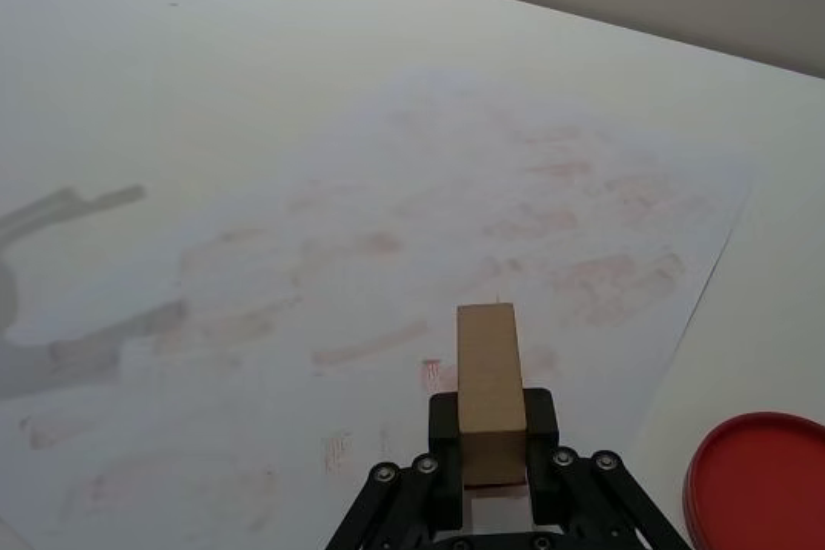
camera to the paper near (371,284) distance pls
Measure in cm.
about 25.0 cm
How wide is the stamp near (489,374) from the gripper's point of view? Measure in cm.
about 1.9 cm
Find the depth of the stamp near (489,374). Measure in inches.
about 6.9 in
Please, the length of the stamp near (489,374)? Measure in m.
about 0.054 m
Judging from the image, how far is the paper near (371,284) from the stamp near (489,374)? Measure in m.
about 0.091 m
